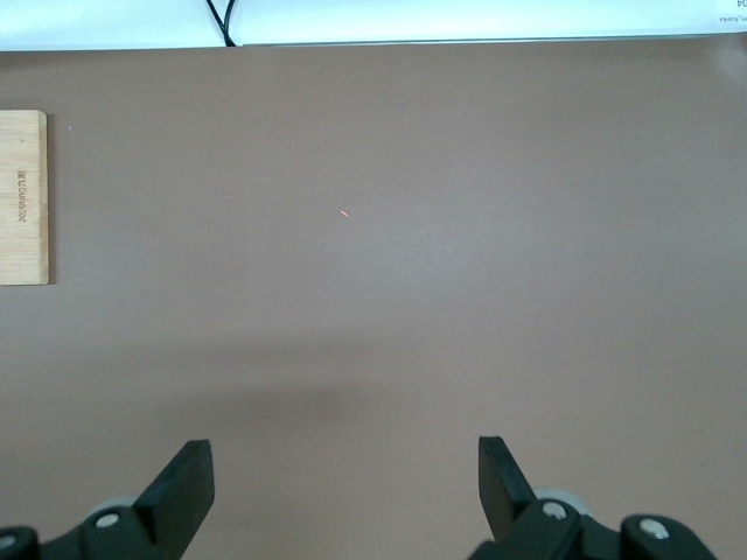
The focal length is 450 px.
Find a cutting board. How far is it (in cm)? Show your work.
Pixel: (25, 239)
Edge pixels: (24, 111), (24, 284)
Size in the image = 284 − 111 = 173 px
Physical size ≈ 23.6 cm
Depth = focal length × physical size ÷ size in the image = 450 × 23.6 ÷ 173 = 61.4 cm
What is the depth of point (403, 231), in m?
0.629
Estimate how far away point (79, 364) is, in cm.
62.3
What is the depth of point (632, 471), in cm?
63.0
